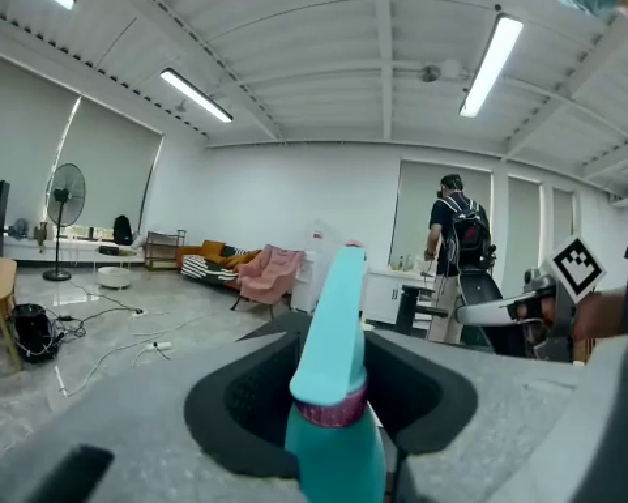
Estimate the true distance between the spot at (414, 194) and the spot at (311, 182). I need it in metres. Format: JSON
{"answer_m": 1.69}
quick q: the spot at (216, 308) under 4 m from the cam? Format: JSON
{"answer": true}
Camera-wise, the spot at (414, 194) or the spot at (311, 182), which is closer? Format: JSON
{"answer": "spot at (414, 194)"}
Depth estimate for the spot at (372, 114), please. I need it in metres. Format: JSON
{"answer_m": 2.36}
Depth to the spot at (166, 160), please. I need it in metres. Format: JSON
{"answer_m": 3.21}
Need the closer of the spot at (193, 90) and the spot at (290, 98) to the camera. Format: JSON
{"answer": "spot at (193, 90)"}
